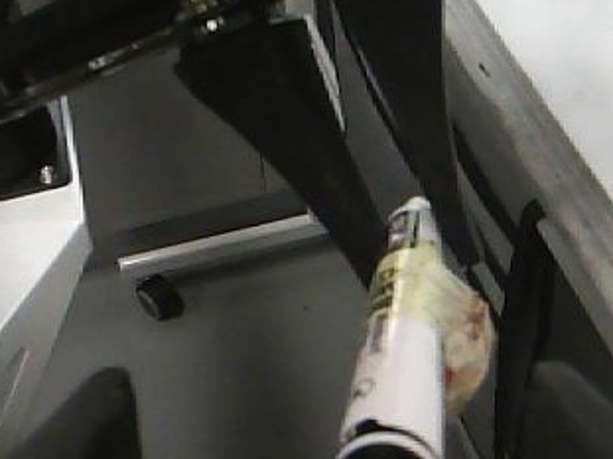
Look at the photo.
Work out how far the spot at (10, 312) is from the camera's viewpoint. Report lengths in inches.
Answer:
The spot at (10, 312) sits about 18.4 inches away.
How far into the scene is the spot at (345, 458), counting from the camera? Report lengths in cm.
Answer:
Roughly 12.9 centimetres.
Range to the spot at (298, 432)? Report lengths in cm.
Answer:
126.9 centimetres, roughly.
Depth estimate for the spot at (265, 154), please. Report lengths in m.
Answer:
Estimated at 0.209 metres.
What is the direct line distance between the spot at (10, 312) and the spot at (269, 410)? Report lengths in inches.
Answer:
Straight line: 34.0 inches.
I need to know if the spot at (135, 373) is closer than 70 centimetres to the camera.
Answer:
No
